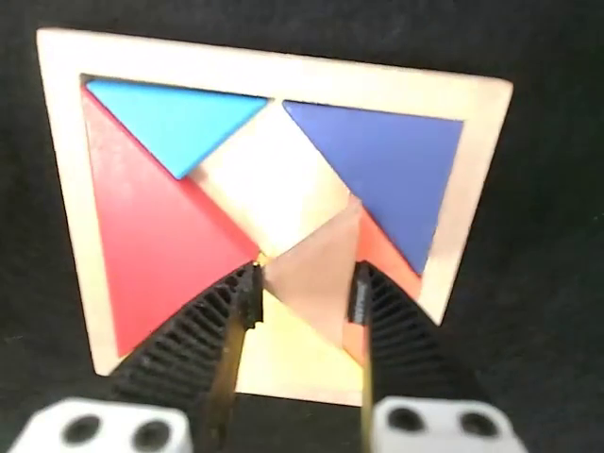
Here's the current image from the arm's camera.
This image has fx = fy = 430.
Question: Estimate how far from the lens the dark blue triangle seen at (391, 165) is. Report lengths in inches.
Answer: about 5 inches

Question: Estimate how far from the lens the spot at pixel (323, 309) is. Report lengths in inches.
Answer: about 5 inches

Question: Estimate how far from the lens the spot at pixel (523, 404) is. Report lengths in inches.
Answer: about 7 inches

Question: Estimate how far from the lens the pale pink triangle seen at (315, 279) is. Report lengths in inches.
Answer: about 5 inches

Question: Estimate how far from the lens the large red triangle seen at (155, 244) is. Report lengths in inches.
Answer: about 5 inches

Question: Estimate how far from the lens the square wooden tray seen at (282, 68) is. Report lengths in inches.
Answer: about 4 inches

